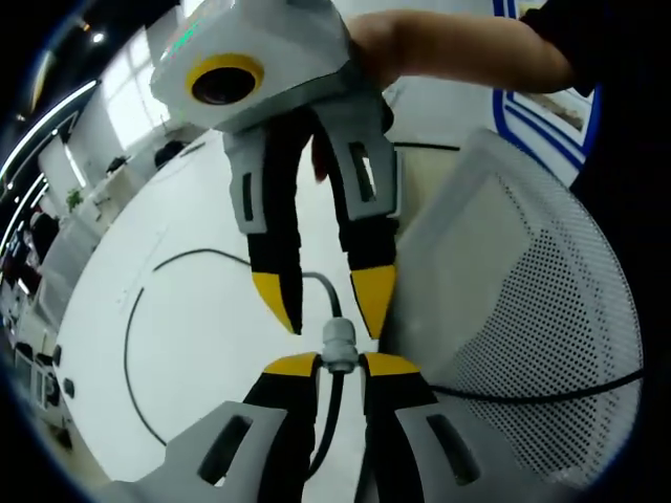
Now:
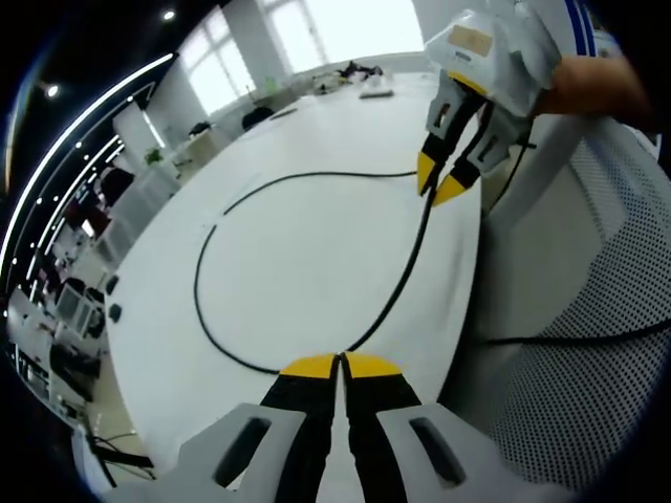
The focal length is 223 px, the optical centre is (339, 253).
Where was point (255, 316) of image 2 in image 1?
[193, 387]
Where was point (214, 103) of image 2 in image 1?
[130, 135]
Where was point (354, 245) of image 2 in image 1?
[264, 307]
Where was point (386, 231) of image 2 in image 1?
hidden
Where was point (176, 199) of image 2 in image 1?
[97, 256]
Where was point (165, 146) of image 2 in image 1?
[85, 184]
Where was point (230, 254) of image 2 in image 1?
[155, 323]
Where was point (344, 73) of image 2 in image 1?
hidden
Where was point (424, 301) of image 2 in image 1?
hidden
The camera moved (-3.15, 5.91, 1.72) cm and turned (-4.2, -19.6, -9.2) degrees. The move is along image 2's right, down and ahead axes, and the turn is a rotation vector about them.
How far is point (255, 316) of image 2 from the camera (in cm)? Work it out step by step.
In image 1: (193, 387)
Lens distortion: too large to triangulate
Depth ≈ 29.3 cm
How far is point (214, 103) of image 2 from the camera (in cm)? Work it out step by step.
In image 1: (130, 135)
Lens distortion: too large to triangulate
Depth ≈ 270.4 cm
